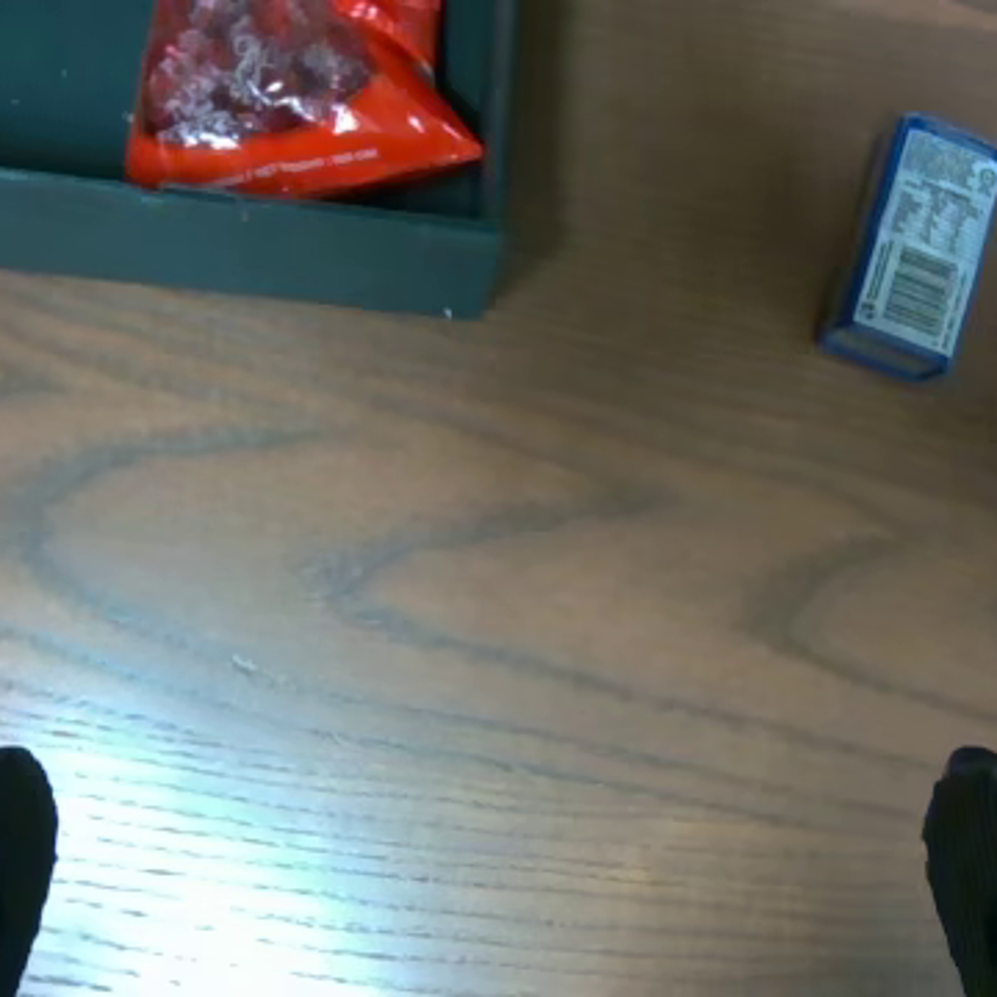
the small blue box at (893, 330) len	8.0 cm
the small blue box at (893, 330) physical width	4.0 cm
range to the small blue box at (893, 330)	27.9 cm
